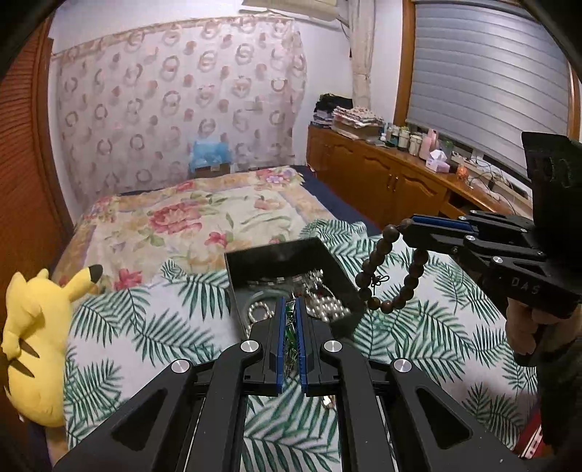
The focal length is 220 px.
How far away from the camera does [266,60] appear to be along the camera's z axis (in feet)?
4.71

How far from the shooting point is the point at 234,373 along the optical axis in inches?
2.55

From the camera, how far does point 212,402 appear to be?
0.169ft

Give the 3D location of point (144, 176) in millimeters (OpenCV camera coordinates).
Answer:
(-1290, -622, 1590)

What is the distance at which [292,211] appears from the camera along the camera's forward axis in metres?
1.04

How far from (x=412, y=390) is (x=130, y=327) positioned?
30.5 centimetres

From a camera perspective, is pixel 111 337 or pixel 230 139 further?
pixel 230 139

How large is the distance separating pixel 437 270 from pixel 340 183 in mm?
1617

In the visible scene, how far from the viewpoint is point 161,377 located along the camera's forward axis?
0.189 ft

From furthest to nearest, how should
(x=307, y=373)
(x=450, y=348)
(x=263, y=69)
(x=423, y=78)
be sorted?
(x=263, y=69) → (x=423, y=78) → (x=450, y=348) → (x=307, y=373)

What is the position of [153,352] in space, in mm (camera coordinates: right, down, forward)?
(-161, 123, 204)

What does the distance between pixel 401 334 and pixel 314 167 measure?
6.910 feet

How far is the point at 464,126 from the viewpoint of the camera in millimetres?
1067

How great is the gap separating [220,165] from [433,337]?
1.86 meters

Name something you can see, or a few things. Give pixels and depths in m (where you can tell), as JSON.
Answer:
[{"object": "black open box", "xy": [335, 264], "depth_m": 0.272}, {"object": "floral blanket", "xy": [189, 221], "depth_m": 0.928}, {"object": "yellow plush toy", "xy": [32, 333]}, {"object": "bracelet", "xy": [393, 275]}]

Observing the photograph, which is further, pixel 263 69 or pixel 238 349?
pixel 263 69

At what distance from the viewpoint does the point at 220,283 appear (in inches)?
11.74

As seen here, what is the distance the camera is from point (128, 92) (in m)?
1.10
